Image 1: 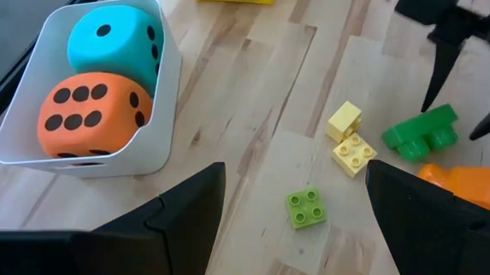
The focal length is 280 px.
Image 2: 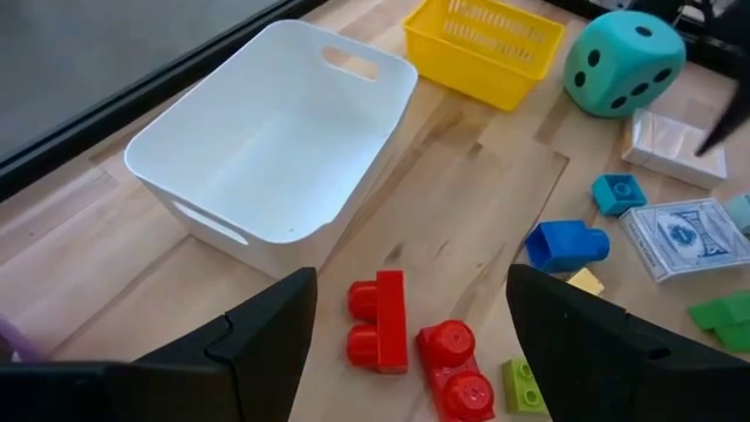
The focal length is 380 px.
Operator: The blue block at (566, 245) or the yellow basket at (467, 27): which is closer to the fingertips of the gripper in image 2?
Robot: the blue block
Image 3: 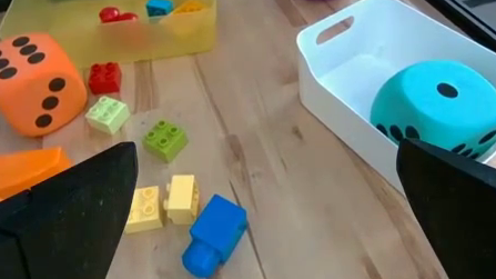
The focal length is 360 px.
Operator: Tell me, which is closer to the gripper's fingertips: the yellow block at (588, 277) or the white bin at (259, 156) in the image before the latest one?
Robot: the yellow block
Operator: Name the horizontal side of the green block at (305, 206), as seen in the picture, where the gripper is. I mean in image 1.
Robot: left
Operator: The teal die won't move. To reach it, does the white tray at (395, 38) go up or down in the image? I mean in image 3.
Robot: down
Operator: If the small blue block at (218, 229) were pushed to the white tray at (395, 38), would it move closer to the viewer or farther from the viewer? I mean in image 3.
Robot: farther
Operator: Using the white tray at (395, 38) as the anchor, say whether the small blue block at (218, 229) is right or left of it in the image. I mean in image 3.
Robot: left
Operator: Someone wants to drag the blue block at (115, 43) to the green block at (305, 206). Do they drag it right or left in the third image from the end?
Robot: right
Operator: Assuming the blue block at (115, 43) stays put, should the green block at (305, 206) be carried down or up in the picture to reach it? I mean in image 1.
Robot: up
